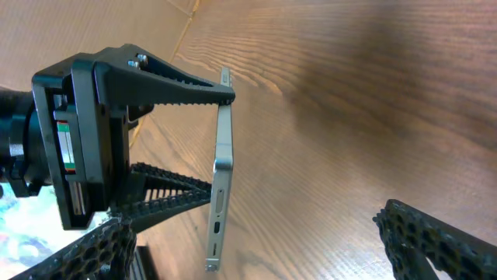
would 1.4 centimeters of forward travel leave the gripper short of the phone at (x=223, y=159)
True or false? true
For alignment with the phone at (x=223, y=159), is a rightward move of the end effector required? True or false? false
